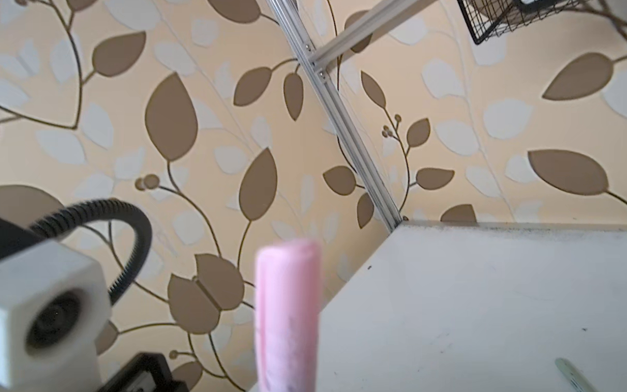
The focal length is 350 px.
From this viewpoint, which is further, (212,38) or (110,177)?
(212,38)

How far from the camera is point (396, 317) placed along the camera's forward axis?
0.601m

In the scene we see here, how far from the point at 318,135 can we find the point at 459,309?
49.2 cm

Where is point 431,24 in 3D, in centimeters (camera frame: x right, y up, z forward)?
(19.0, 25.1, 58.5)

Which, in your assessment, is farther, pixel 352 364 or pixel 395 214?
pixel 395 214

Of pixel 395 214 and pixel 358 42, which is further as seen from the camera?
pixel 395 214

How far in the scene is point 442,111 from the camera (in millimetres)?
652

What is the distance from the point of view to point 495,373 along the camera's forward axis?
415 mm

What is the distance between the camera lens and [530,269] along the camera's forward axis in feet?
1.740

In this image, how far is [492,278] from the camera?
55.6cm

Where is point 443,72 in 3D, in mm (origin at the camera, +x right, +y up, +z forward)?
(221, 190, 611)

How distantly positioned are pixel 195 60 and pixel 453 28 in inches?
18.68

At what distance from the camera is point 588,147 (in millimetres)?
500

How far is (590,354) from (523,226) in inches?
11.09

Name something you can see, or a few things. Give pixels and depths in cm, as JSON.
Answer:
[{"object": "cap", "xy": [288, 340], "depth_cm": 7.3}]

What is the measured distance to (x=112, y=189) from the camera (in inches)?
24.97

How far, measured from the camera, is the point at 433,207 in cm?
79.6

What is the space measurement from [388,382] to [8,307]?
1.645ft
